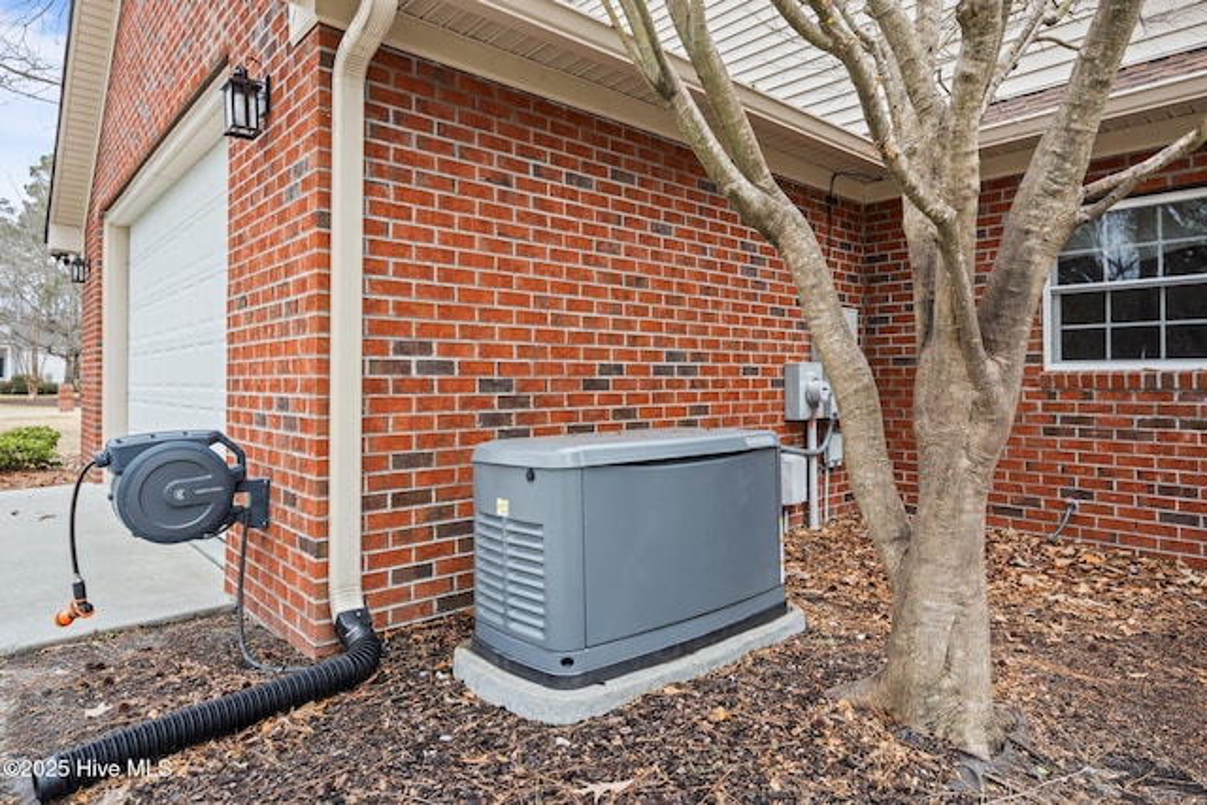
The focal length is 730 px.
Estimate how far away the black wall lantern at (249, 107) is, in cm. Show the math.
Opposite edges: (242, 64), (240, 139)
Physical span ≈ 35.2 cm
Apparent span = √((242 − 240)² + (139 − 64)²) = 75 px
Distance from the camera = focal length × physical span ÷ apparent span = 730 × 35.2 ÷ 75 = 342.6 cm
